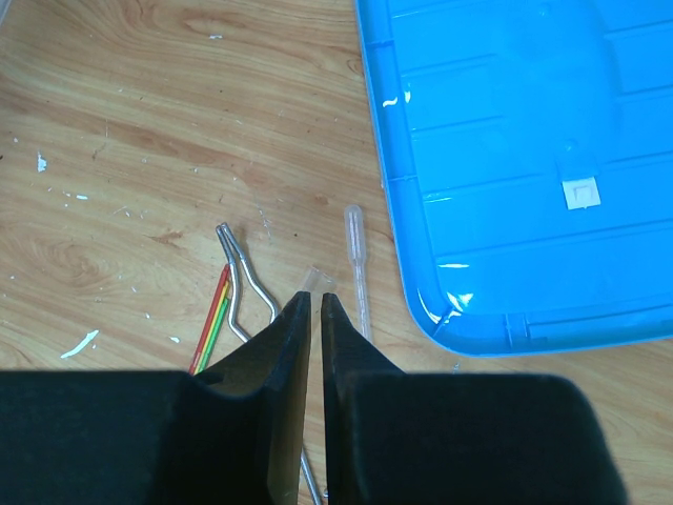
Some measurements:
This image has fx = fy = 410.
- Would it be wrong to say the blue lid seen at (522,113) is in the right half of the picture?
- No.
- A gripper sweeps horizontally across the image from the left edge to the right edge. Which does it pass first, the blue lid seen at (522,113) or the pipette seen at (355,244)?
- The pipette.
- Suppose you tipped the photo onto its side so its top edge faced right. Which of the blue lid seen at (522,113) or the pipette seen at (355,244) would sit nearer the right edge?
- The blue lid.
